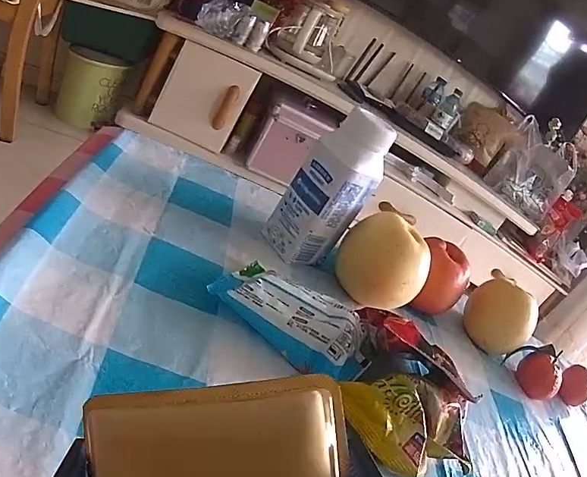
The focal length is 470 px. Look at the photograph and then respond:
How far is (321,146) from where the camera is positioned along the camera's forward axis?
0.359 meters

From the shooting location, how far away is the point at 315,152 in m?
0.364

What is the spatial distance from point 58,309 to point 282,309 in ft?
0.438

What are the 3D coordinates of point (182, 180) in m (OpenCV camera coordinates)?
(-0.098, -0.054, 0.412)

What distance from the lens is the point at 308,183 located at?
366 millimetres

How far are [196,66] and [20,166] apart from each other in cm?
56.5

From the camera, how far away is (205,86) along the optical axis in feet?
4.269

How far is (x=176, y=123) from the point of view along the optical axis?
4.440 ft

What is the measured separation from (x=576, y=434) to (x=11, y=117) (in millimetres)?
1408

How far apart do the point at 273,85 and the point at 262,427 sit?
1.378m

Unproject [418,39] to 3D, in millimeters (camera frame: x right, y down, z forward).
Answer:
(464, -730, 1548)

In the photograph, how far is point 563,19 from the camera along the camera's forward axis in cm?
143.7

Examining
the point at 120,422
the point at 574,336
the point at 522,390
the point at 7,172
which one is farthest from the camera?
the point at 574,336

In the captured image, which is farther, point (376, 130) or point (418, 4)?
point (418, 4)

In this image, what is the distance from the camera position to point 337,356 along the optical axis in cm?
27.3

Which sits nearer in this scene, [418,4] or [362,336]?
[362,336]

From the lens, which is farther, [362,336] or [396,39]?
[396,39]

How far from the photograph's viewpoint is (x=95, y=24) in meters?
1.240

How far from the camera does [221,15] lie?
119.5 centimetres

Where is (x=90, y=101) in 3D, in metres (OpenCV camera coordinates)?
(-0.613, -0.457, 1.333)

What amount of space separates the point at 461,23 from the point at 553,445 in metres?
1.499

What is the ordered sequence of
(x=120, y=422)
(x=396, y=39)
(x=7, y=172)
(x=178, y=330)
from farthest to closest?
(x=396, y=39)
(x=7, y=172)
(x=178, y=330)
(x=120, y=422)

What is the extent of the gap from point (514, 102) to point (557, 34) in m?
0.352
